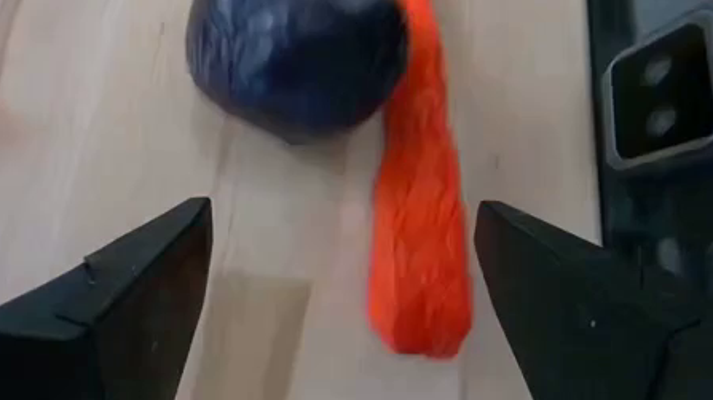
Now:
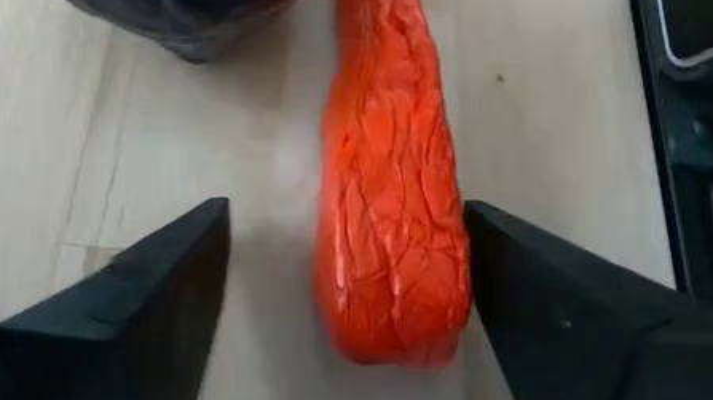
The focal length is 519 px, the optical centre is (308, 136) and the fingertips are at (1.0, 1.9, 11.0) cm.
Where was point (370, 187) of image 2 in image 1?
[413, 243]
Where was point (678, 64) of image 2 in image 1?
[620, 163]
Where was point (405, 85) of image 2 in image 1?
[438, 177]
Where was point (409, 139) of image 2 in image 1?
[438, 214]
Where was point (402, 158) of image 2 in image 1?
[434, 226]
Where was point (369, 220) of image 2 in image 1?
[412, 265]
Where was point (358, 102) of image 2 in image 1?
[404, 187]
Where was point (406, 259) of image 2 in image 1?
[433, 291]
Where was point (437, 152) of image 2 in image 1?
[456, 222]
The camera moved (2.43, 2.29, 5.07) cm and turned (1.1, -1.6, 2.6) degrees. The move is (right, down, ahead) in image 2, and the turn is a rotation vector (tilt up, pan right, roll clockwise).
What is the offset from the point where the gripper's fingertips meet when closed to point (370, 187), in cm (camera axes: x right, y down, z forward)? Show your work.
Match in image 1: (413, 243)
Lens distortion: small
Without the rotation = (413, 243) rotated by (-1.1, 1.6, -2.6) degrees = (434, 249)
Parallax in x = 434 - 370 = 64 px
Pixels from centre = 434 - 308 = 126 px
Depth = (focal length × move right - pixels from centre × move ahead) / parallax = (519 × 2.43 - 126 × 5.07) / 64 = (1261.17 - 638.82) / 64 = 622.35 / 64 = 9.7 cm
Right of the camera = (x - centre x) × depth / focal length = (370 - 308) × 9.7 / 519 = 1.2 cm
Down from the camera = (y - centre y) × depth / focal length = (187 - 136) × 9.7 / 519 = 1.0 cm
Offset = (right, down, depth) - fingertips = (1.2, 1.0, 9.7) - (1.0, 1.9, 11.0) = (0.2, -0.9, -1.3) cm
Would the fingertips close on that exact spot? maybe
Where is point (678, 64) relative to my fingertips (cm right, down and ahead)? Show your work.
Match in image 1: (620, 163)
Lens distortion: small
Without the rotation = (620, 163) rotated by (-1.1, 1.6, -2.6) degrees = (642, 159)
Parallax in y = 159 - 64 = 95 px
Pixels from centre = 159 - 136 = 23 px
Depth = (focal length × move down - pixels from centre × move ahead) / parallax = (519 × 2.29 - 23 × 5.07) / 95 = (1188.51 - 116.61) / 95 = 1071.9 / 95 = 11.3 cm
Right of the camera = (x - centre x) × depth / focal length = (678 - 308) × 11.3 / 519 = 8.1 cm
Down from the camera = (y - centre y) × depth / focal length = (64 - 136) × 11.3 / 519 = -1.6 cm
Offset = (right, down, depth) - fingertips = (8.1, -1.6, 11.3) - (1.0, 1.9, 11.0) = (7.1, -3.5, 0.3) cm
Would the fingertips close on that exact spot? no
